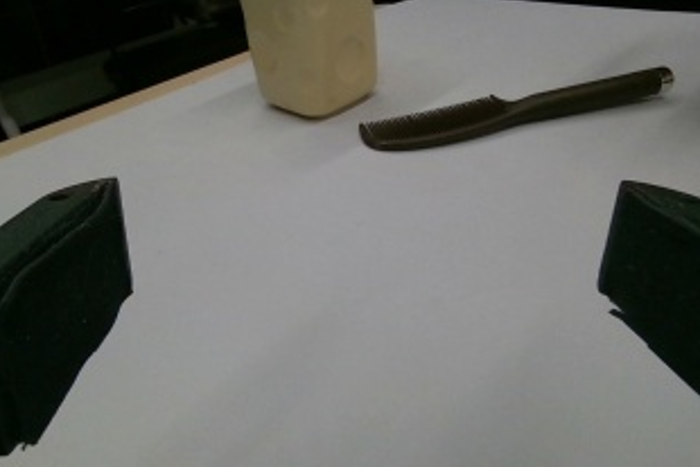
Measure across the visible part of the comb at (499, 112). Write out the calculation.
Real size ≈ 21.8 cm
Edge pixels: (367, 142), (671, 75)
Size in pixels = √((671 − 367)² + (142 − 75)²) = 311 px
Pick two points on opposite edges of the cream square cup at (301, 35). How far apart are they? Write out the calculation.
Real size ≈ 9.7 cm
Edge pixels: (249, 43), (372, 26)
Size in pixels = √((372 − 249)² + (43 − 26)²) = 124 px
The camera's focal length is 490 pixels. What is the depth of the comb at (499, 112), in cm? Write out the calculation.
Depth = focal length × real size / size in pixels = 490 × 21.8 / 311 = 34.3 cm
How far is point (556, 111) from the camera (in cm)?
34.3
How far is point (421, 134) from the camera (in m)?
0.336
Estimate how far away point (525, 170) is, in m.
0.300
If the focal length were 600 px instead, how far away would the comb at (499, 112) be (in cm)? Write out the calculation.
Depth = focal length × real size / size in pixels = 600 × 21.8 / 311 = 42.1 cm
